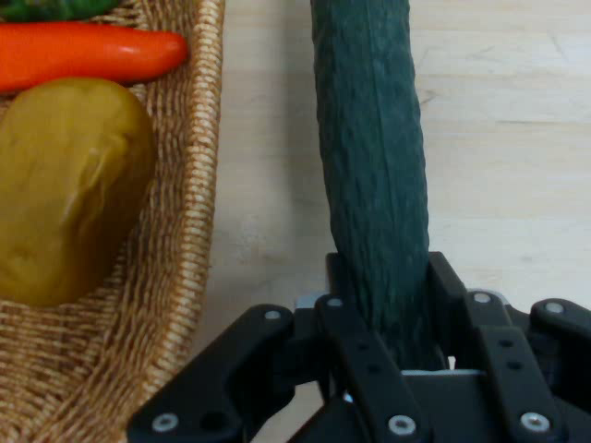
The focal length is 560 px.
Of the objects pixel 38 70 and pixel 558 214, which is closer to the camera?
pixel 38 70

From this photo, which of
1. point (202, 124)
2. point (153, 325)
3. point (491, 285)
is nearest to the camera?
point (202, 124)

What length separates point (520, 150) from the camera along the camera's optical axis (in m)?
0.270

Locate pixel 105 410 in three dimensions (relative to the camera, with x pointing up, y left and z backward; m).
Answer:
(-0.075, 0.076, -0.224)

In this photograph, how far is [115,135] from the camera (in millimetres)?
203

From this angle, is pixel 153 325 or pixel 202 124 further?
pixel 153 325

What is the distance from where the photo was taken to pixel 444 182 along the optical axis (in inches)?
10.48

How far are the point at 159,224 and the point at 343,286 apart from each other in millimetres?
104

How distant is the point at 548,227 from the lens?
261 mm

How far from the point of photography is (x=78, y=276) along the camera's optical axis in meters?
0.207

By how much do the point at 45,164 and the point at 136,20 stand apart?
0.110 meters

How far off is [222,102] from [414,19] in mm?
108

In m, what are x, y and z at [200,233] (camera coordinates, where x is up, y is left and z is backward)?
(-0.004, 0.031, -0.181)

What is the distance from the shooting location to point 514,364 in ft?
0.363

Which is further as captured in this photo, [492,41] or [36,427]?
[492,41]

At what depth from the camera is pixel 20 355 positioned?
0.783 feet

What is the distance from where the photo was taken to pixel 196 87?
19.3 cm

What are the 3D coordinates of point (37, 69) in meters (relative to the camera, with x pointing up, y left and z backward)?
(0.063, 0.107, -0.234)

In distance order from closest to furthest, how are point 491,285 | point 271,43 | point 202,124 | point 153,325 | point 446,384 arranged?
point 446,384
point 202,124
point 153,325
point 491,285
point 271,43

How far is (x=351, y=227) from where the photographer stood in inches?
7.01

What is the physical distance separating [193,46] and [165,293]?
0.097 metres

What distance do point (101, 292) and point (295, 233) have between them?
3.49 inches

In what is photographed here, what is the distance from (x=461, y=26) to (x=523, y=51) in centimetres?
3.3
